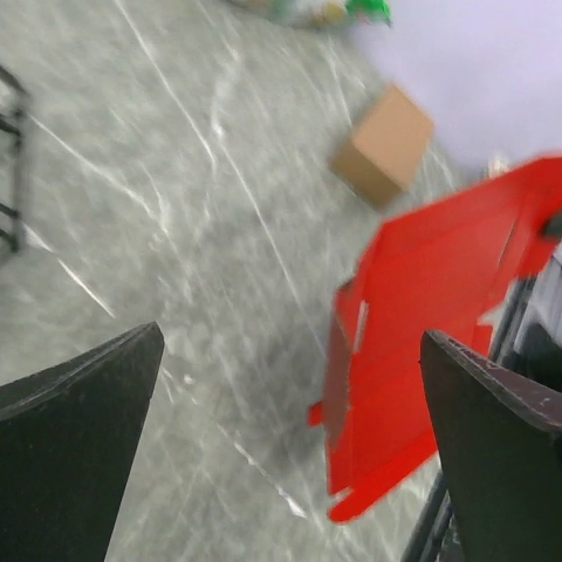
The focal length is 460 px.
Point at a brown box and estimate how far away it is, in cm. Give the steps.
Pixel: (379, 158)
Opposite edges: (359, 124), (416, 173)
Span in the image = sqrt((416 - 359)**2 + (173 - 124)**2) = 75 px
Actual span ~ 9.6 cm
Depth = focal length * actual span / span in the image = 460 * 9.6 / 75 = 58.9 cm
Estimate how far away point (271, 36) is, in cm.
63.1
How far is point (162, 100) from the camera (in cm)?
48.2
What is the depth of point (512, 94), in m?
0.703
